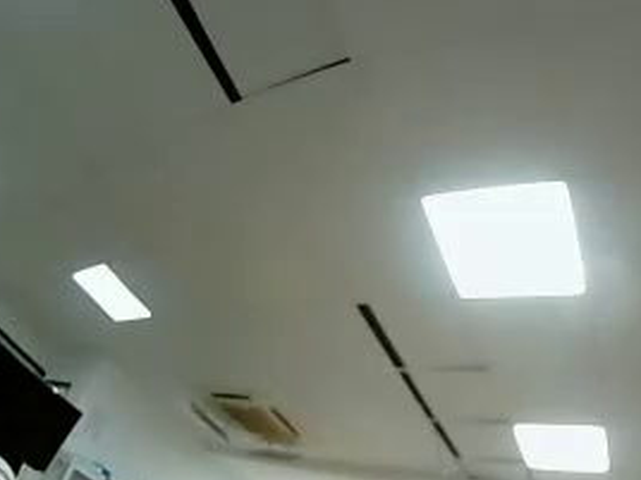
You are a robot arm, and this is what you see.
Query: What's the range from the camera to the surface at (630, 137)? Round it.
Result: ~1.5m
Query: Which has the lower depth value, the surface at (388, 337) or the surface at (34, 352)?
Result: the surface at (388, 337)
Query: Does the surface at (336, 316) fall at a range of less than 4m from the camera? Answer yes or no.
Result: yes
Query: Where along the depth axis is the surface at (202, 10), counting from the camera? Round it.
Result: ~1.8m
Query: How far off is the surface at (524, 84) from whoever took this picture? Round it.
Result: ~1.6m
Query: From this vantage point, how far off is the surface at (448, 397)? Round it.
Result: ~3.0m
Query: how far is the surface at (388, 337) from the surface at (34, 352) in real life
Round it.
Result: ~4.6m
